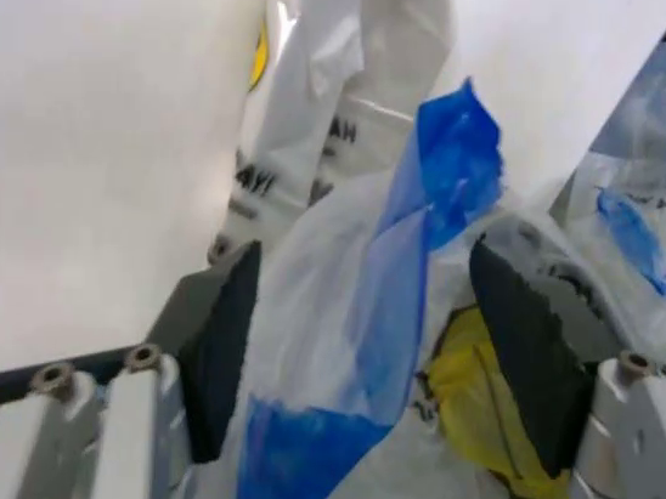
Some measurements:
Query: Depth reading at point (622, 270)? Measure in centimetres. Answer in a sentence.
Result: The camera is 54.2 cm from point (622, 270).
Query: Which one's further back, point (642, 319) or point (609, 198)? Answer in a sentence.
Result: Point (609, 198) is the farther one.
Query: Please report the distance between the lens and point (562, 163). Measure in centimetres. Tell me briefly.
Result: Estimated at 63.9 cm.
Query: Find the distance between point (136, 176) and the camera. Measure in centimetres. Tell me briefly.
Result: Approximately 36.8 cm.
